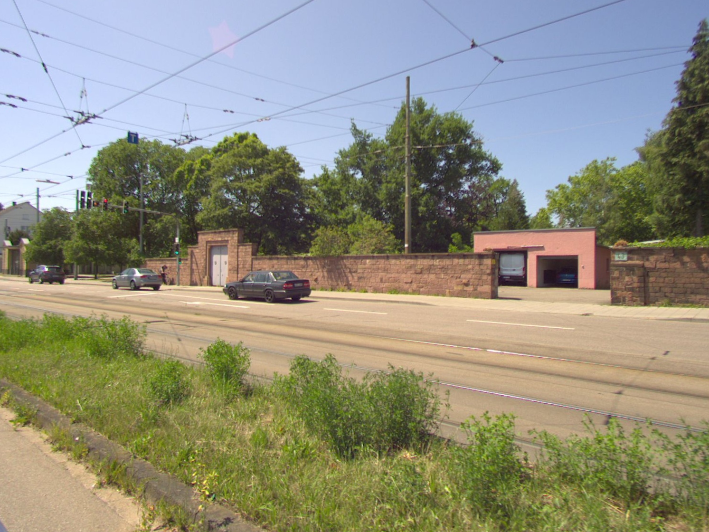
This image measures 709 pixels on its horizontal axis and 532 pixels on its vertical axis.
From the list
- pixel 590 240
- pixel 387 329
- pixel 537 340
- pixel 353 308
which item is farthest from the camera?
pixel 590 240

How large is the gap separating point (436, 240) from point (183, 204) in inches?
1070

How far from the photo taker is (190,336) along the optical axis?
10.8 meters

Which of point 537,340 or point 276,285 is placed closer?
point 537,340

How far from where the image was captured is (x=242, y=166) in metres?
38.7

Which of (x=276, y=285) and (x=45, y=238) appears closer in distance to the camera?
(x=276, y=285)

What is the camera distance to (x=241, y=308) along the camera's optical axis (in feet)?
63.1

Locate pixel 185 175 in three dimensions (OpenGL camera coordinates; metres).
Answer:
(-17.12, 8.89, -47.31)

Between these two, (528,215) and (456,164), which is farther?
(528,215)

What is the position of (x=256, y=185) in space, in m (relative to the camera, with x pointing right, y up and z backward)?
(-7.71, 6.17, -36.97)

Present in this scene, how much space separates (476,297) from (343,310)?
6.32m

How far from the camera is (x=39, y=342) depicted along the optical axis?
7.79m

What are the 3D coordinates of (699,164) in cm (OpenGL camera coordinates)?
(1434, 413, -2021)

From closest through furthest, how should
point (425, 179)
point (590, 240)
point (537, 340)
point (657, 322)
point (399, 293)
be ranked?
1. point (537, 340)
2. point (657, 322)
3. point (399, 293)
4. point (590, 240)
5. point (425, 179)

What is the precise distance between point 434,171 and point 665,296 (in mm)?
26413

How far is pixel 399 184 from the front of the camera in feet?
135

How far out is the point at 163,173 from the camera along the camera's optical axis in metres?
45.9

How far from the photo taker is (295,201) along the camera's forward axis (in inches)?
1549

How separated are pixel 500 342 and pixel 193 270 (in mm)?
29150

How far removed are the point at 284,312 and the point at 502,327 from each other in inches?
314

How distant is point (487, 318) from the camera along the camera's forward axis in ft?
48.3

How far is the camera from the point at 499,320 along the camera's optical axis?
1420cm

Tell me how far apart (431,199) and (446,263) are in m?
20.2
